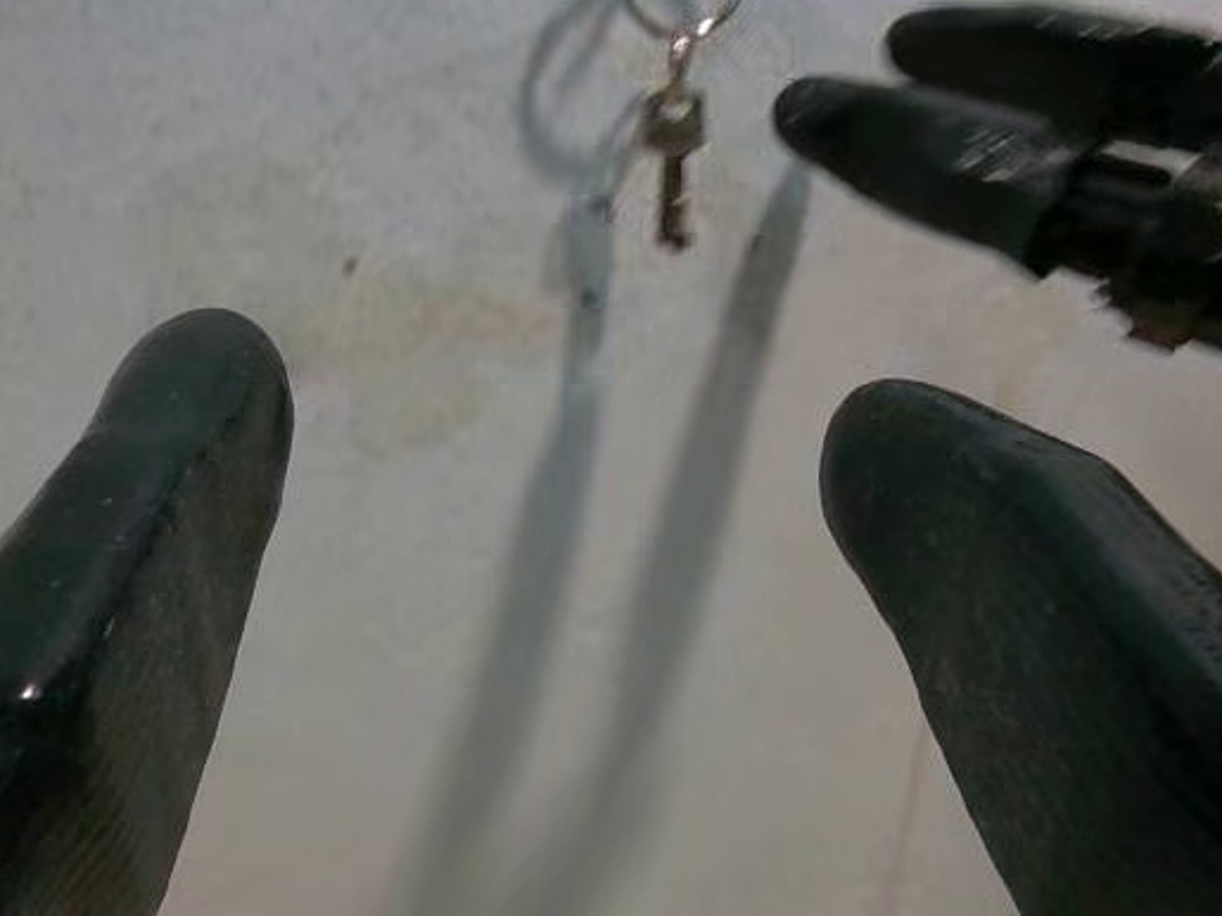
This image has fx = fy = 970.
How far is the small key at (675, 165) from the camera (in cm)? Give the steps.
True size ≈ 4.3 cm
Edges: (675, 86), (675, 250)
Apparent size = 250 - 86 = 164 px
Depth = focal length × true size / apparent size = 970 × 4.3 / 164 = 25.4 cm
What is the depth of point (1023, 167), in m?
0.17
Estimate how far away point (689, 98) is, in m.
0.24
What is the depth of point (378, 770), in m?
0.30
